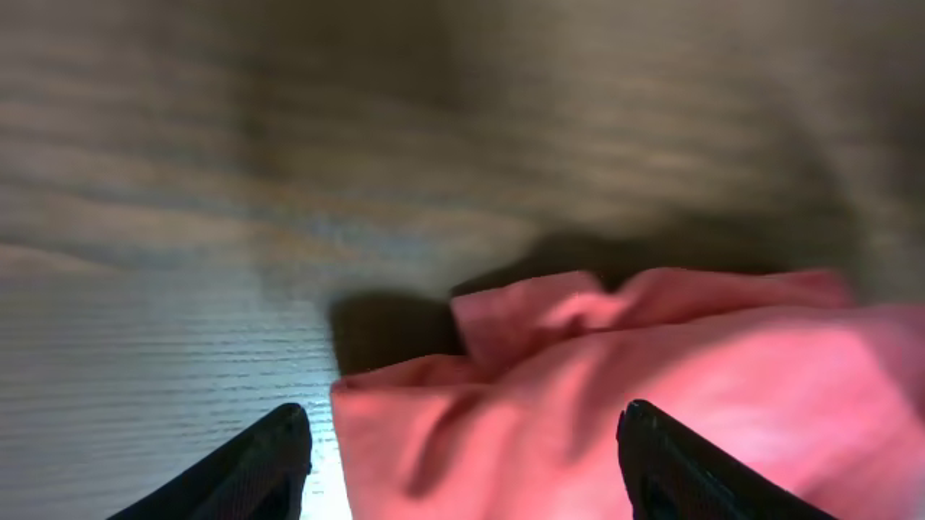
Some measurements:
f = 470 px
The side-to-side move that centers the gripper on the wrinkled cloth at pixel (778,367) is 12 centimetres right.
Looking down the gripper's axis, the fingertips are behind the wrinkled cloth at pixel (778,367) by 7 centimetres.
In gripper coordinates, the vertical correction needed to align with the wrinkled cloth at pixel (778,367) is 4 centimetres down.
